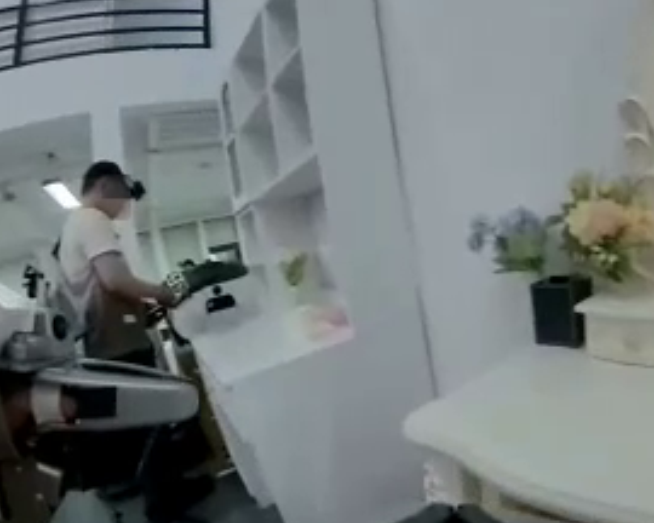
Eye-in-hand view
Would the surface at (621, 136) be more than 100 centimetres from the camera in this shot? Return a boolean.
False
Locate a flower vase and estimate the distance from the camera (centimeters).
(563, 274), 59.8 centimetres
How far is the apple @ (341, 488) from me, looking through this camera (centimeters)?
Not in the image
